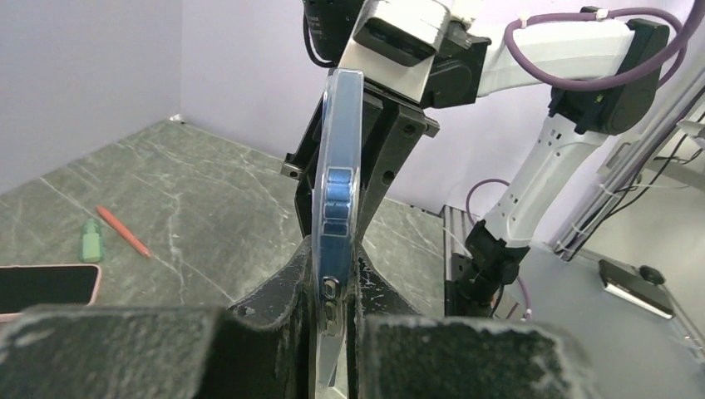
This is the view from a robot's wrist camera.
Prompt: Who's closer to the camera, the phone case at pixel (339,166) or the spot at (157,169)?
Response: The phone case at pixel (339,166) is closest.

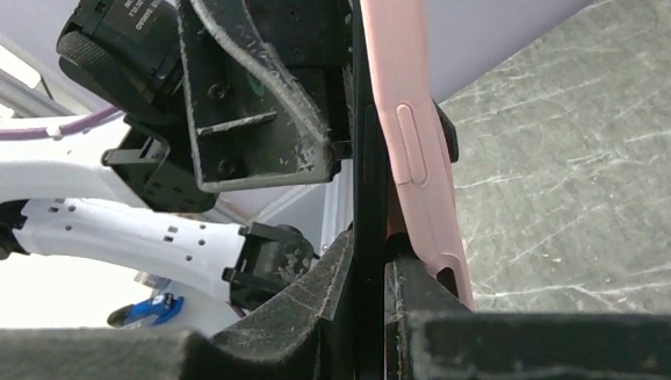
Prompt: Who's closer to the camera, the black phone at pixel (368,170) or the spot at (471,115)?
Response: The black phone at pixel (368,170) is closest.

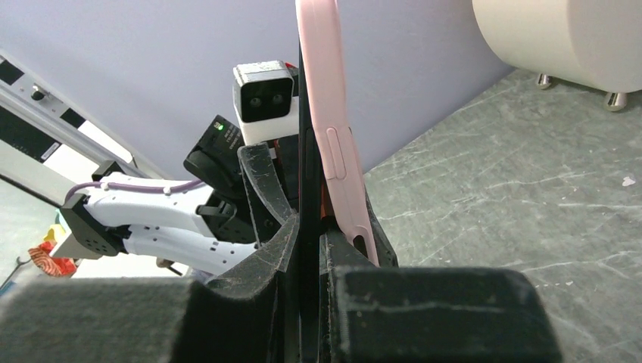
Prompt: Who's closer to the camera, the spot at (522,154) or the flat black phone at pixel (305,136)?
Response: The flat black phone at pixel (305,136) is closest.

